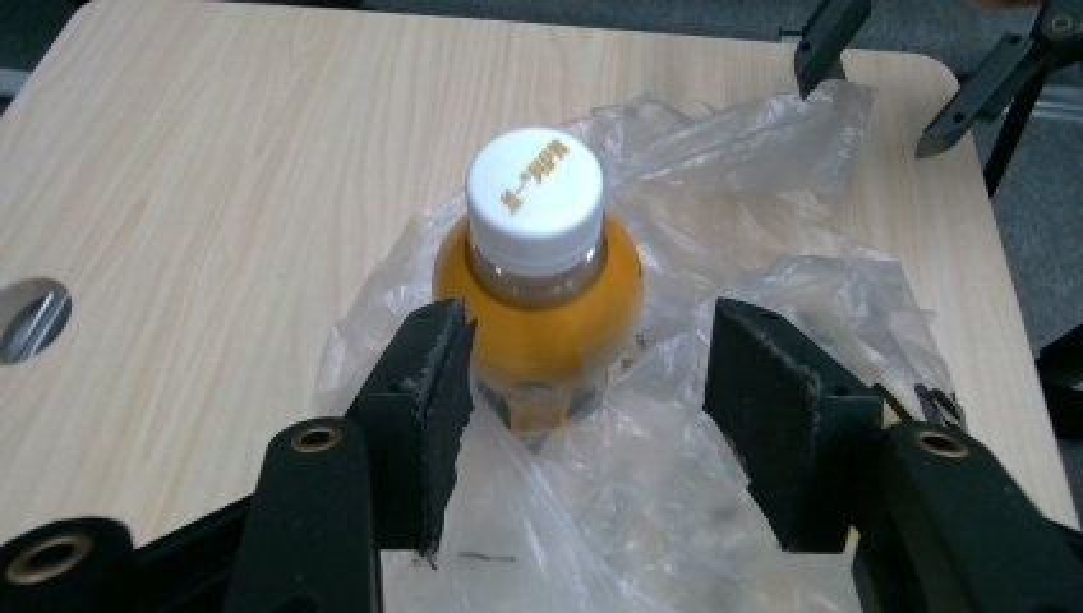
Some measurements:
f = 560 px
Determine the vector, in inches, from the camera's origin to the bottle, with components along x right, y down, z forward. (0.0, -0.4, 4.6)
